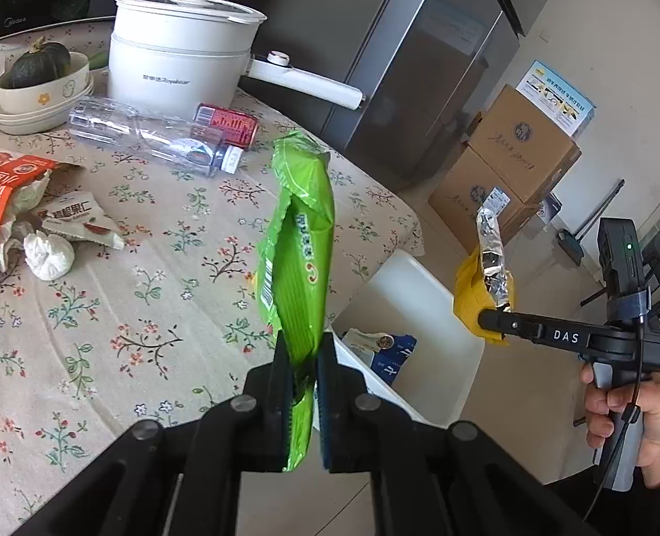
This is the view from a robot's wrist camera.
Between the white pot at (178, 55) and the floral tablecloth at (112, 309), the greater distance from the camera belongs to the white pot.
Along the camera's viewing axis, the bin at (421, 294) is fifty centimetres out.
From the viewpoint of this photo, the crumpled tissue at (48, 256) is eighteen centimetres away.
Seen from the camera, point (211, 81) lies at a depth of thirty-six centimetres.
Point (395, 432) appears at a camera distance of seven centimetres.
